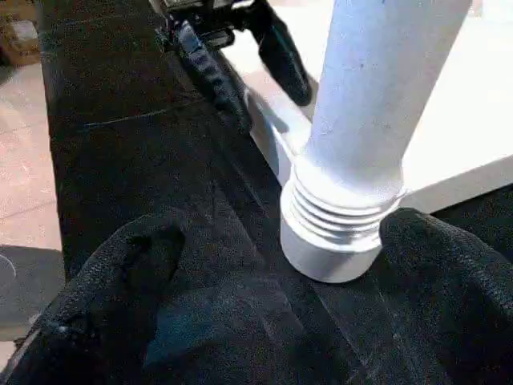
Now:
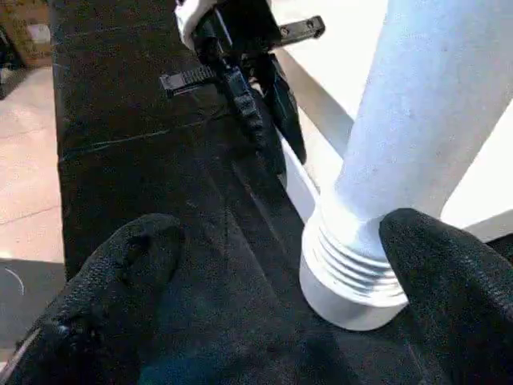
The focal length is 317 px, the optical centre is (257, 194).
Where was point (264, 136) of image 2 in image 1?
moved
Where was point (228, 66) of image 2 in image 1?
moved
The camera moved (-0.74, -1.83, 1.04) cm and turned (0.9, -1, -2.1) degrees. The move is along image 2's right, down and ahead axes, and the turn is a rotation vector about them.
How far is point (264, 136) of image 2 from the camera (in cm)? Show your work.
In image 1: it moved, so can't triangulate
Depth ≈ 21.9 cm
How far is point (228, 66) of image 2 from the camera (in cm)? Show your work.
In image 1: it moved, so can't triangulate
Depth ≈ 21.3 cm
